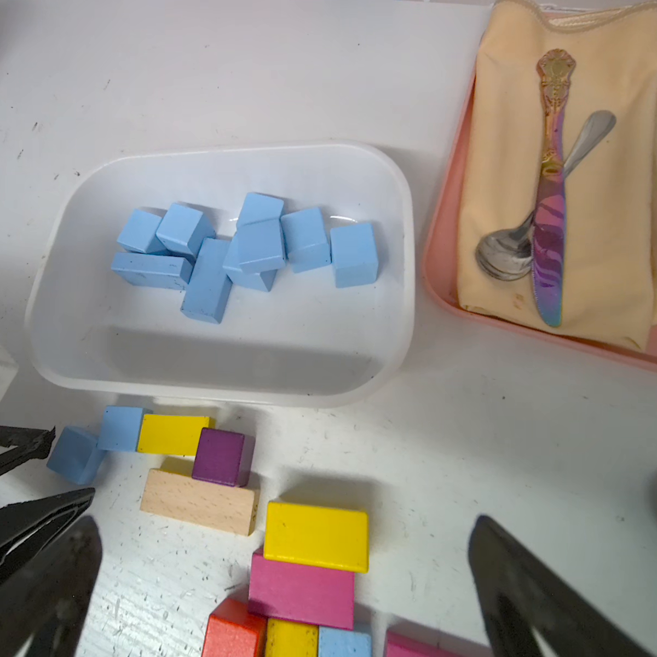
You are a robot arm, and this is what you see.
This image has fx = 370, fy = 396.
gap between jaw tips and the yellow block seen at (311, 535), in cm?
12.7 centimeters
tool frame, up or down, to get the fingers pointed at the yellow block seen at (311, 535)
down
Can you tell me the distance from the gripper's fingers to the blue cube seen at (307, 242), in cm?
19.7 centimeters
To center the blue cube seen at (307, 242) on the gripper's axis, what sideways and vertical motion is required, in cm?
right by 1.4 centimeters / up by 2.0 centimeters
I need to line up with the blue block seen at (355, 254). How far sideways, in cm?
right by 4.6 centimeters
